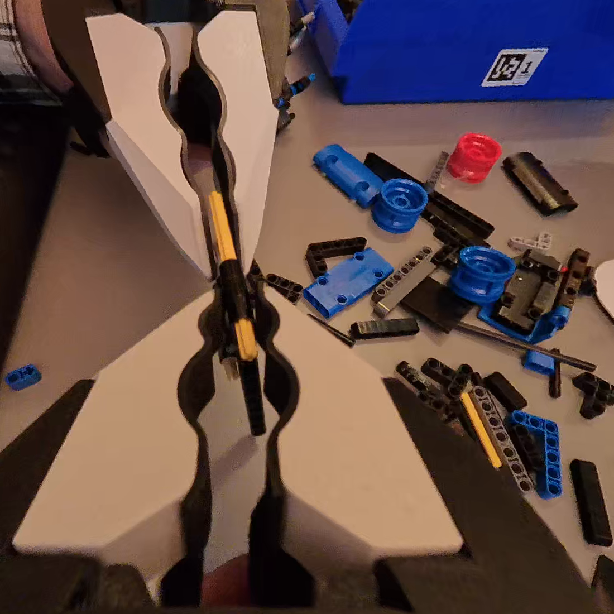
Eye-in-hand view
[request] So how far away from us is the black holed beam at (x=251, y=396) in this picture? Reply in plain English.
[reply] Close to 14.9 cm.
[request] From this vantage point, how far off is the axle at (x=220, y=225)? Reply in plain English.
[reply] It's 15.3 cm away.
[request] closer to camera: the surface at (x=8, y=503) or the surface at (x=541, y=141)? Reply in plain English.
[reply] The surface at (x=8, y=503) is in front.
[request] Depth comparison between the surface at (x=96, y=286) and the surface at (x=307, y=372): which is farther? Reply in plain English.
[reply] Farther: the surface at (x=96, y=286)
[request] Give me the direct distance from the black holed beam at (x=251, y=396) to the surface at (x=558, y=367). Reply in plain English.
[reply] I'd say 20.0 cm.
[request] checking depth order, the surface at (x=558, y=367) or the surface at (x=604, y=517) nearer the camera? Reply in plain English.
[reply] The surface at (x=604, y=517) is closest.
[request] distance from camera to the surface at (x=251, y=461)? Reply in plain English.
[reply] Somewhere near 21.0 cm.
